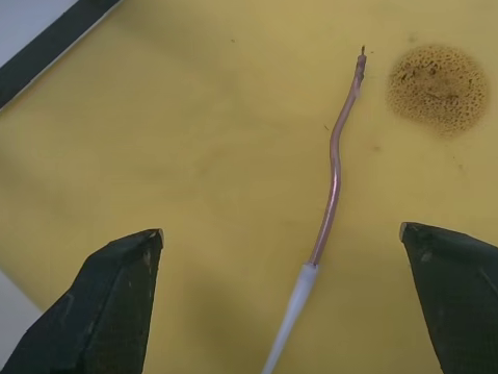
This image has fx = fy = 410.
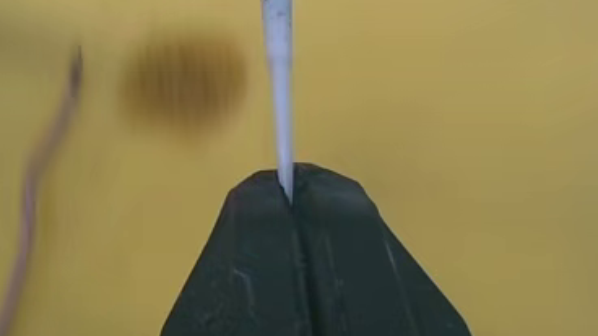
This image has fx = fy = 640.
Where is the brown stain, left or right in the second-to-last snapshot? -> Right.
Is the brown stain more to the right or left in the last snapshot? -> Left.
